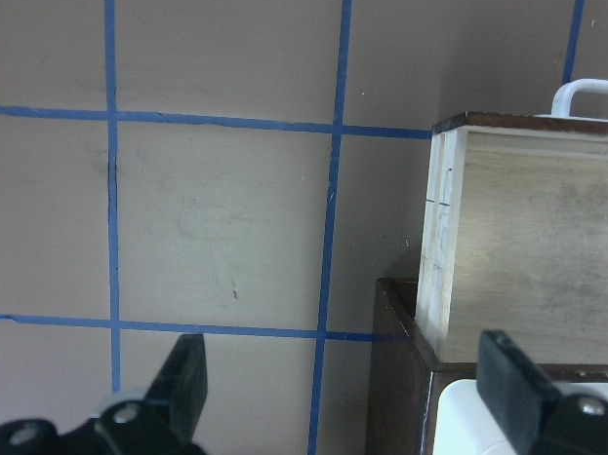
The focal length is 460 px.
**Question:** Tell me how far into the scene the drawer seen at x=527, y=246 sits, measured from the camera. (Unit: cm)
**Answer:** I'd estimate 38.8 cm.

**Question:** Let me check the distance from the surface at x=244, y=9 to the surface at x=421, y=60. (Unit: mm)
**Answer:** The distance is about 189 mm.

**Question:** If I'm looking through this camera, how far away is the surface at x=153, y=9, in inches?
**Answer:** Roughly 18.2 in from the viewpoint.

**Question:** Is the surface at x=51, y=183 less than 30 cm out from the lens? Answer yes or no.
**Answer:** No

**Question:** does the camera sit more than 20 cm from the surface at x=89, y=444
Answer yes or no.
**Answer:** No

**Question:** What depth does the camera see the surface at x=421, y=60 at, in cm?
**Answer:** I'd say 47.4 cm.

